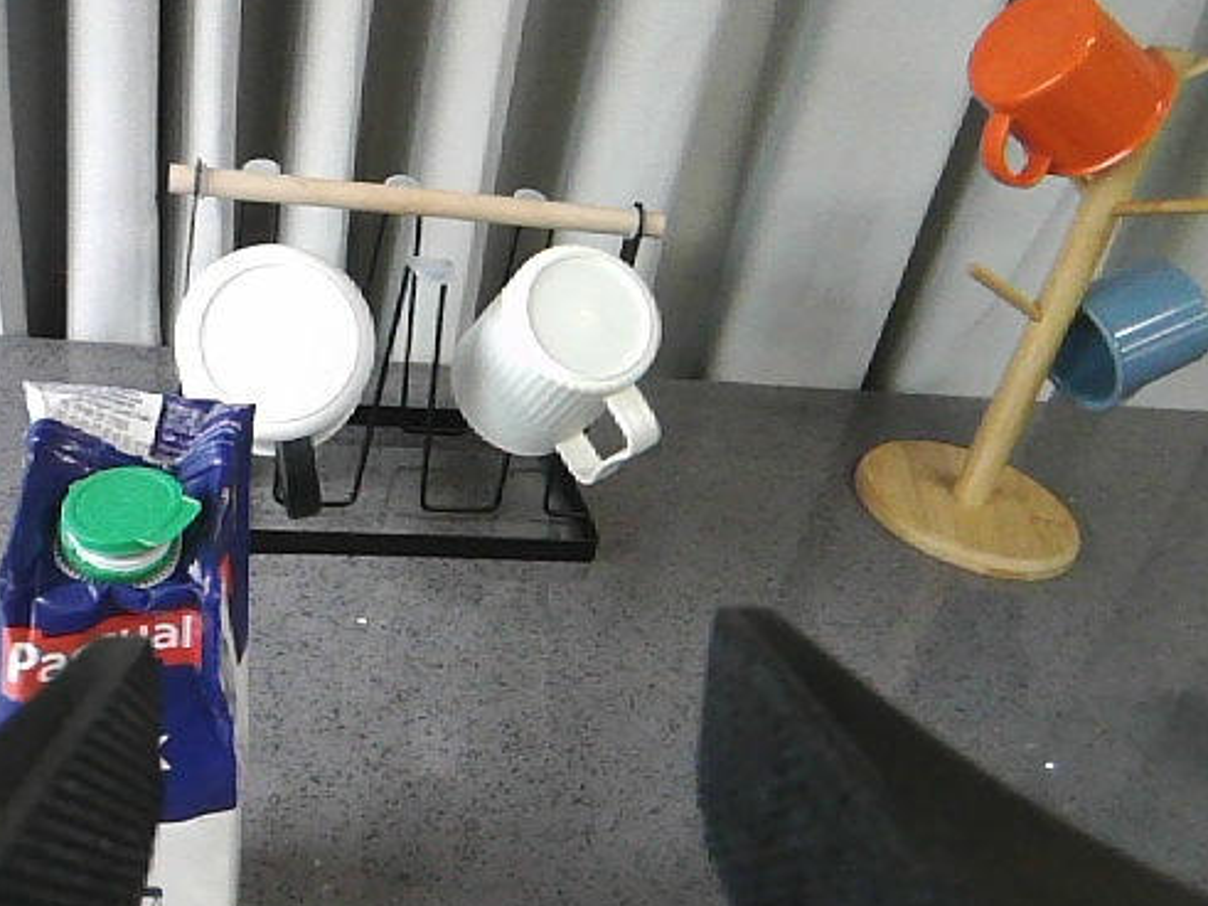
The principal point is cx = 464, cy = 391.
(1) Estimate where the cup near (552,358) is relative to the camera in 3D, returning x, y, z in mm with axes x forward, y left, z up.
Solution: [553, -41, 15]
